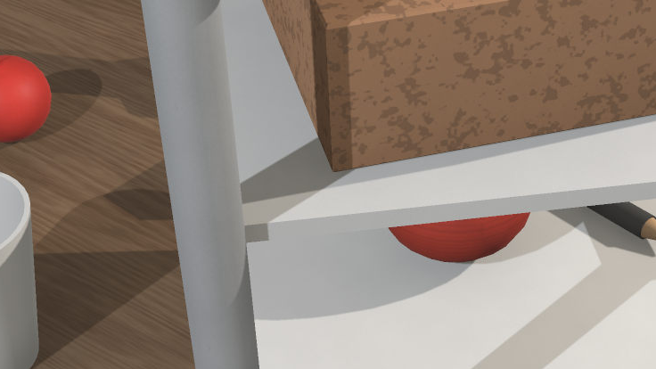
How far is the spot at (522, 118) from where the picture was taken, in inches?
14.5 inches
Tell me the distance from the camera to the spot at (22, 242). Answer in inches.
27.0 inches
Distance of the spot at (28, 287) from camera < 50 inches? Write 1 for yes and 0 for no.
1
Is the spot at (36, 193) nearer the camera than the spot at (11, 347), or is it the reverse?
the spot at (11, 347)
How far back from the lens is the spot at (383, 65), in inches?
13.6 inches
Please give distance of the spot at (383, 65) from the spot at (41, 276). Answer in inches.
20.0 inches
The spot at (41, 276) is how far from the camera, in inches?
31.7 inches
